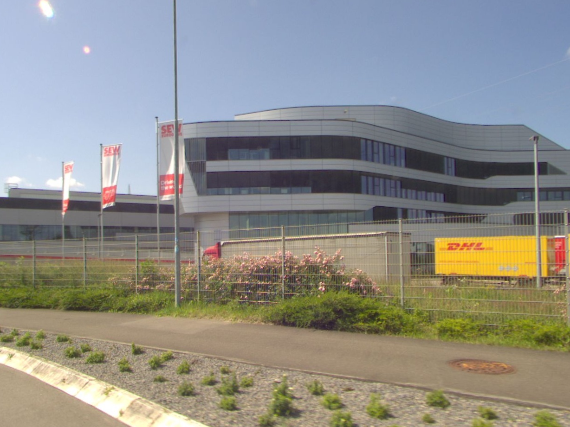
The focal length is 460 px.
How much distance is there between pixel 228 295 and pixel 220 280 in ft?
2.87

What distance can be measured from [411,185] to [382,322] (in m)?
59.9

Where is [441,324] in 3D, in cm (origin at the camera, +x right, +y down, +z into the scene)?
(258, 179, 791)

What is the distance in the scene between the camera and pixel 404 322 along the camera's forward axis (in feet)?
27.3

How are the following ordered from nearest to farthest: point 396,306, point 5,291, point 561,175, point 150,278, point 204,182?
point 396,306
point 150,278
point 5,291
point 204,182
point 561,175

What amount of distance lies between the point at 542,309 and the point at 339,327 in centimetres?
335

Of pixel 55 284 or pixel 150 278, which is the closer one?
pixel 150 278

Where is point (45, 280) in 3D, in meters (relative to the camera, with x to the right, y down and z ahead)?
(-7.83, 2.09, 13.96)

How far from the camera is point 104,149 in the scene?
2922 centimetres

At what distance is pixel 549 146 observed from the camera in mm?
82800

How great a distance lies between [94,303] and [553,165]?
3355 inches

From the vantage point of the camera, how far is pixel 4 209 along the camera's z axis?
71633 millimetres

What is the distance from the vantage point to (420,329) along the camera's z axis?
802 centimetres

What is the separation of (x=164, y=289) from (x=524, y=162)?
80998 mm

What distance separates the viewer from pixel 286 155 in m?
56.4

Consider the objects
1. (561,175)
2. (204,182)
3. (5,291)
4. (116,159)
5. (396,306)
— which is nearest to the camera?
(396,306)

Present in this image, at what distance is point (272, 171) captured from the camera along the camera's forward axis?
5594 cm

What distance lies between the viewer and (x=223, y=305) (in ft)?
34.7

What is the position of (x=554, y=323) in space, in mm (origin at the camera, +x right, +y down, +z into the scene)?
(4196, 1693, 7702)

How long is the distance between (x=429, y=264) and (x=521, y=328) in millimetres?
1713

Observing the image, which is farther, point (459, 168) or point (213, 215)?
point (459, 168)

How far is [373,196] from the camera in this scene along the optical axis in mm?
59509

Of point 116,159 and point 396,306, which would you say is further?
point 116,159
